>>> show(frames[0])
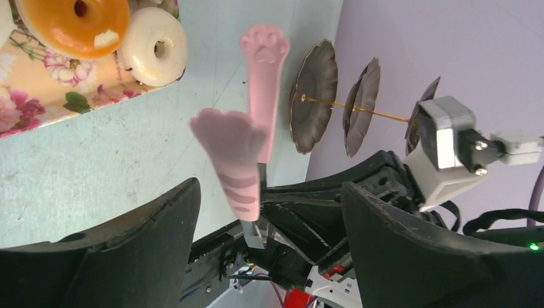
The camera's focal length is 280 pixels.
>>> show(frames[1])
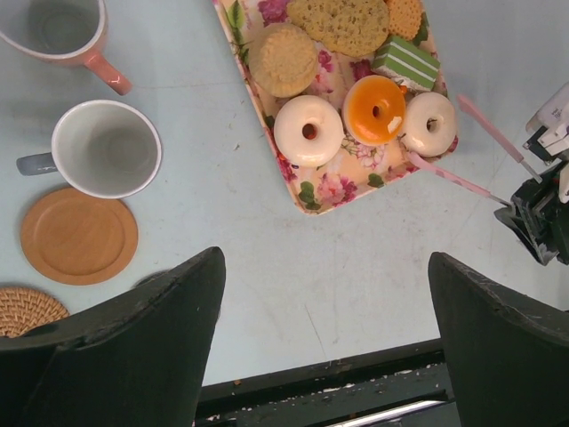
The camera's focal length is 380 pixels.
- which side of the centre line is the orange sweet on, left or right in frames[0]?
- left
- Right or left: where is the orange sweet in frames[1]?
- right
